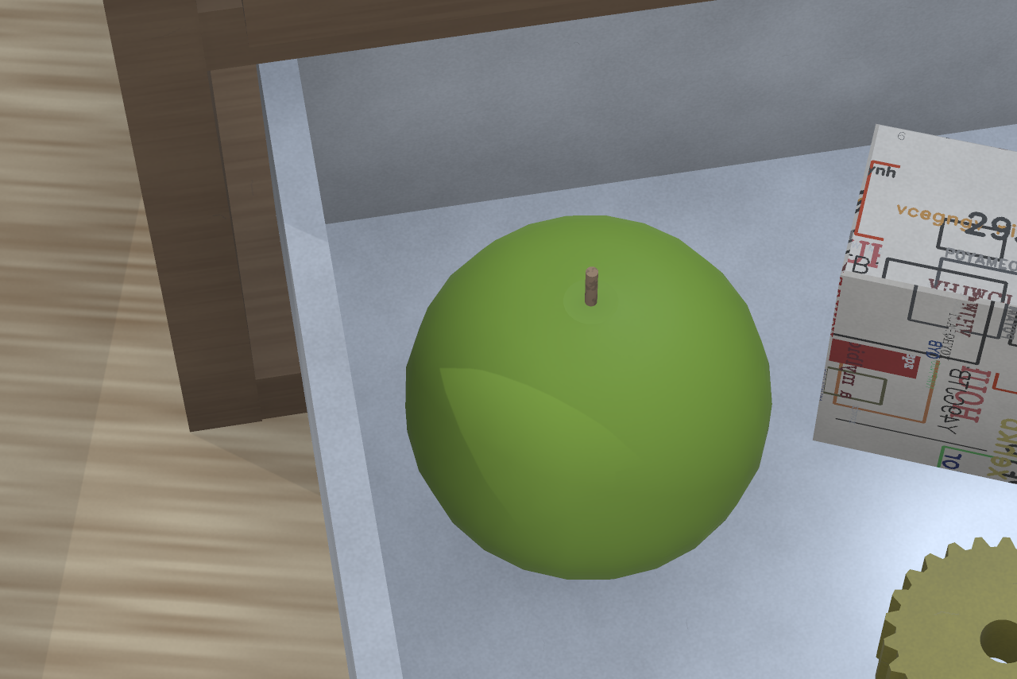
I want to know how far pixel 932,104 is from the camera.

0.630 m

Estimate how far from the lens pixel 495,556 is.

0.576 m

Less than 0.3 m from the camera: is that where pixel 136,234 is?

No

